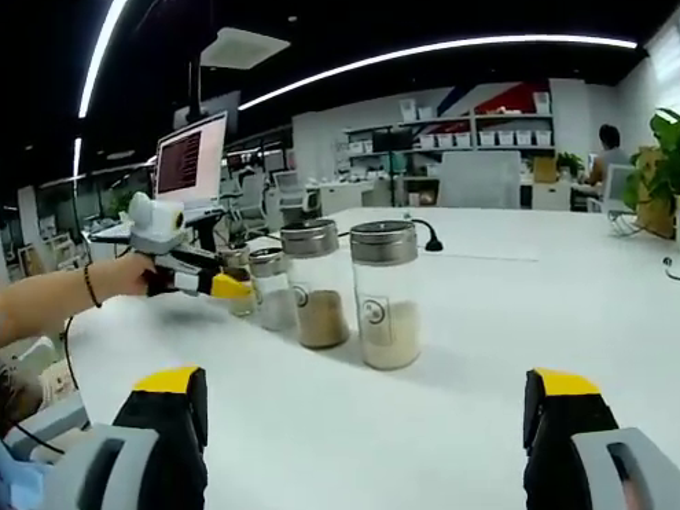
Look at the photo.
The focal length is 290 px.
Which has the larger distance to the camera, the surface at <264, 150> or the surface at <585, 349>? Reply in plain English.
It's the surface at <264, 150>.
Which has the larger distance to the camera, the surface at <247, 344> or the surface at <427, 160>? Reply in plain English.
It's the surface at <427, 160>.
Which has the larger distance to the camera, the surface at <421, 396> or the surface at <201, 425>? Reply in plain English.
It's the surface at <421, 396>.
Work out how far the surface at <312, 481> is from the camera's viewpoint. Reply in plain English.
5.4 inches or so.
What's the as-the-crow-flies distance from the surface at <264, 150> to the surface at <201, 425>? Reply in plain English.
They're about 241.1 inches apart.
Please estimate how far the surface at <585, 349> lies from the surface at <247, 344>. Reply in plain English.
approx 13.9 inches
